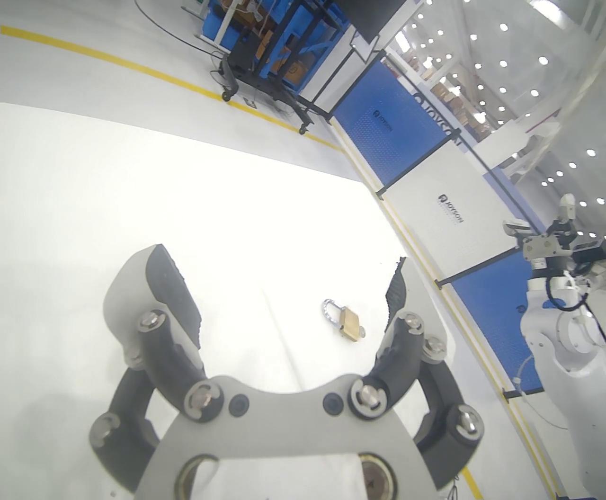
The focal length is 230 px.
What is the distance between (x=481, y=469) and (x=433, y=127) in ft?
10.279

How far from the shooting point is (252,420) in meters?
0.057

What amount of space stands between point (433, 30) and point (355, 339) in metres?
5.670

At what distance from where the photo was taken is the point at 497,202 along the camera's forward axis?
7.128 ft

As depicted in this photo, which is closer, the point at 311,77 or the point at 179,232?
the point at 179,232

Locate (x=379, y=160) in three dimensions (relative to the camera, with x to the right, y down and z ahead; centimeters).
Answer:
(109.2, -114.2, 287.2)

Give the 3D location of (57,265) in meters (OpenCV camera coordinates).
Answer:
(-0.191, 0.012, 0.171)

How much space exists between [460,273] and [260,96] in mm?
2982

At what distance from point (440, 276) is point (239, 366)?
3030 millimetres

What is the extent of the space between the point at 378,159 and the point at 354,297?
293.1 centimetres

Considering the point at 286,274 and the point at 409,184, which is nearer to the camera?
the point at 286,274

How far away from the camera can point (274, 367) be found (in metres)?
0.251

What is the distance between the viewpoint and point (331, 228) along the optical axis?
0.479 m

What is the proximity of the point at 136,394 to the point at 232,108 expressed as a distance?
92.59 inches

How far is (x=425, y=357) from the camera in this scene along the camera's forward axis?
3.03 inches

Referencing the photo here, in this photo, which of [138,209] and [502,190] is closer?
[138,209]

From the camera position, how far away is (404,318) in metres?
0.082

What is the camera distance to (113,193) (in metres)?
0.227

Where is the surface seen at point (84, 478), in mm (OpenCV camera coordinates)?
(-136, 148, 125)

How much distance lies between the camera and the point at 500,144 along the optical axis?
161.92 inches

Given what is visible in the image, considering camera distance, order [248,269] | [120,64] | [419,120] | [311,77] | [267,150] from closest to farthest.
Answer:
1. [248,269]
2. [120,64]
3. [267,150]
4. [419,120]
5. [311,77]

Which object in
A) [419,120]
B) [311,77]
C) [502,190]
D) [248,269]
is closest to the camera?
[248,269]

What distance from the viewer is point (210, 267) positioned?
10.23 inches
